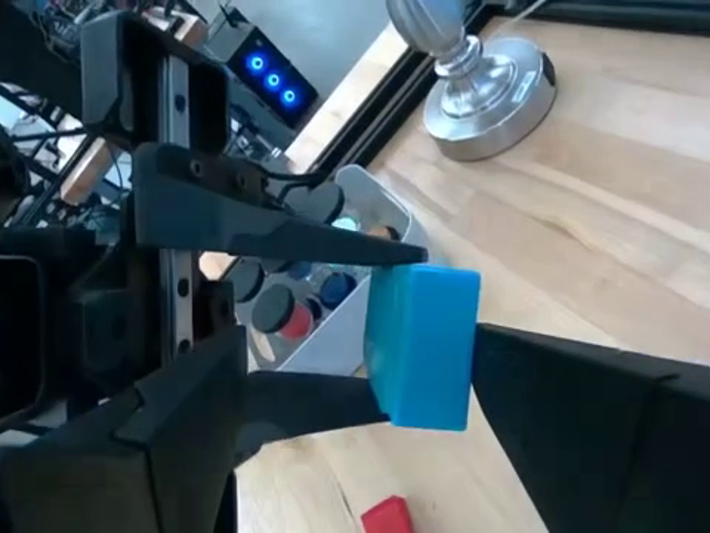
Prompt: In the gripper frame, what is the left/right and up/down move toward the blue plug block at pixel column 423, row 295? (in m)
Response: Right 0.012 metres, up 0.013 metres.

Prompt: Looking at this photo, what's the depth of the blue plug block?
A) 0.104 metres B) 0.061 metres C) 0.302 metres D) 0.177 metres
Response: A

